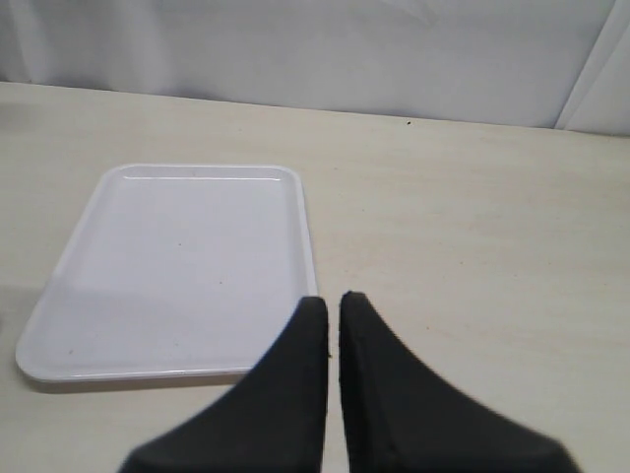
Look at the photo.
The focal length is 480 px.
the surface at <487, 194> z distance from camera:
21.2 inches
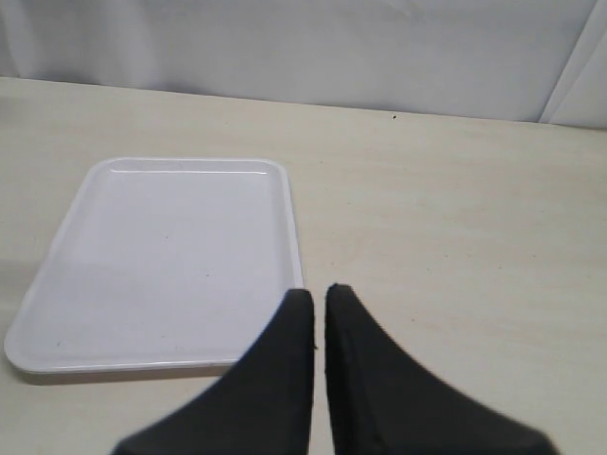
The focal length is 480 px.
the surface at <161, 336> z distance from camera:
13.6 inches
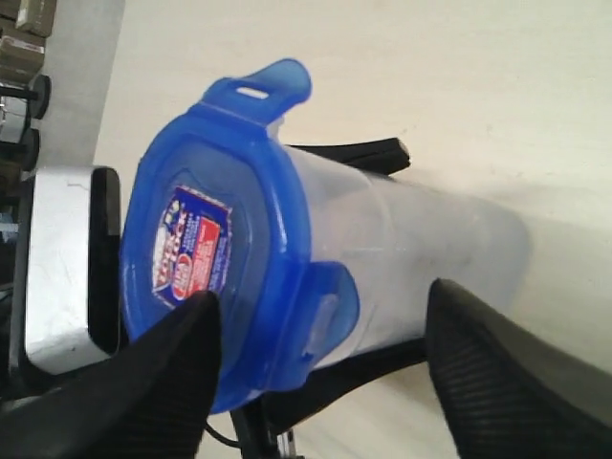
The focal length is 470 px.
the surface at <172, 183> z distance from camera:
5.7 inches
